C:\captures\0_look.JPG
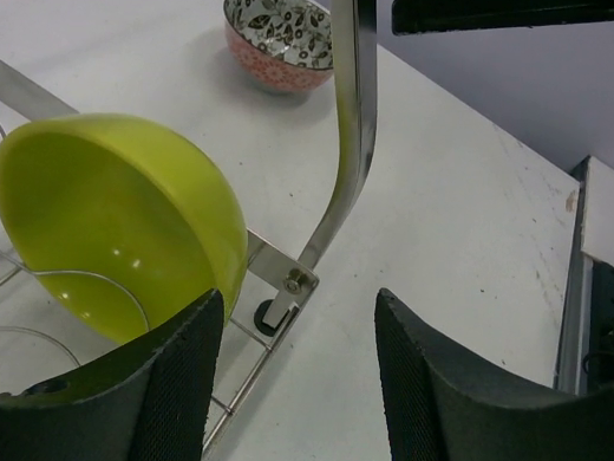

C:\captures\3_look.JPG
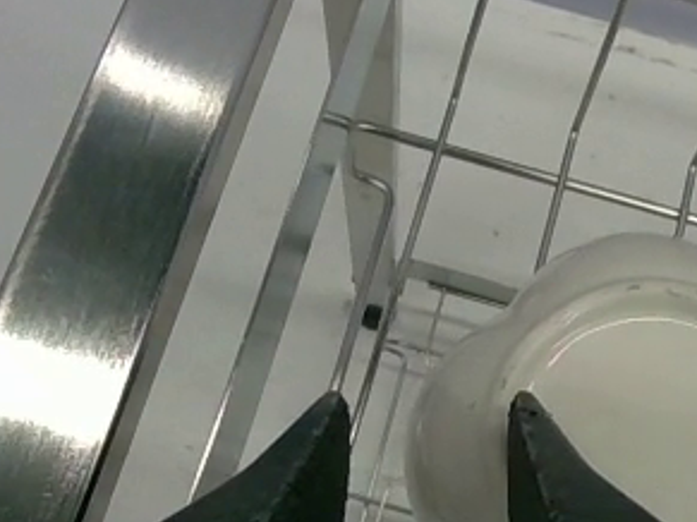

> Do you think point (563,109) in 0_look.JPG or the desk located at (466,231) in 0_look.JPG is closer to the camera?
the desk located at (466,231) in 0_look.JPG
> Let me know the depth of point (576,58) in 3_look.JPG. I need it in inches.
24.0 inches
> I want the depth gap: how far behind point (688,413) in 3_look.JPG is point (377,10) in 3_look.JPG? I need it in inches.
2.3 inches
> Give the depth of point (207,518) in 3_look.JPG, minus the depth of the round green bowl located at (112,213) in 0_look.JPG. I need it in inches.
-5.0 inches
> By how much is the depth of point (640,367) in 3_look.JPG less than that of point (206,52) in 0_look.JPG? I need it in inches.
11.3 inches
